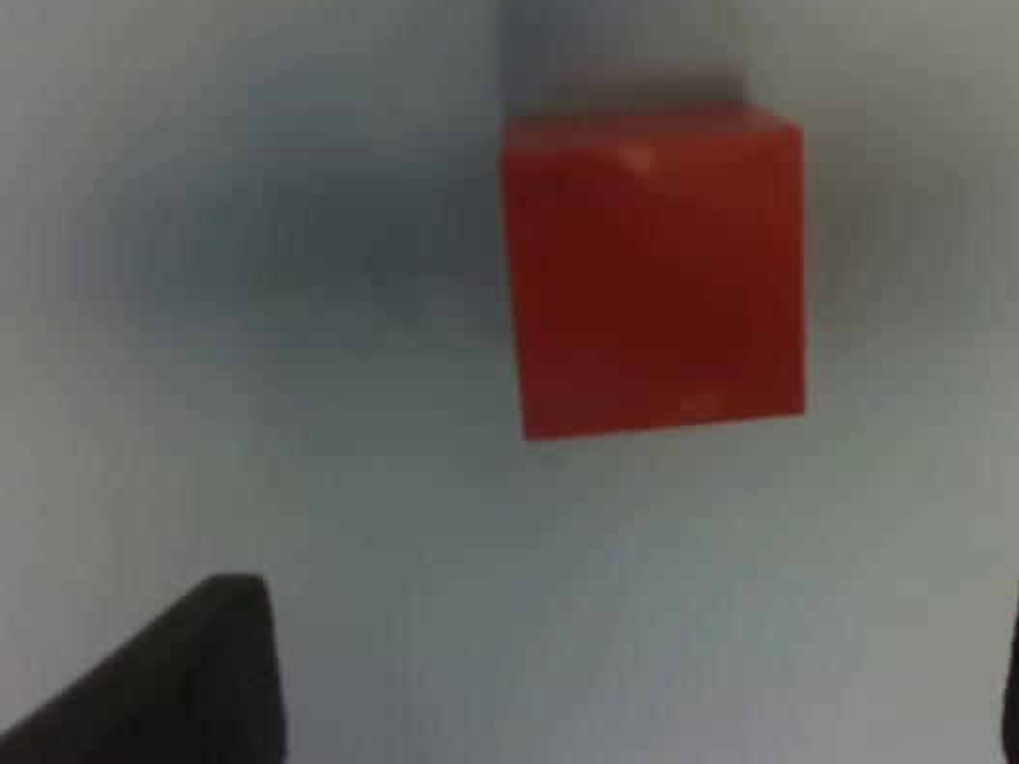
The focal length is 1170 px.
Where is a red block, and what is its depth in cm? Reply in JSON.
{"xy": [654, 221], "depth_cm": 16.0}
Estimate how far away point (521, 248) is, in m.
0.160
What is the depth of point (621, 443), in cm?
20.5
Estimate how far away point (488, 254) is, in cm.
19.6
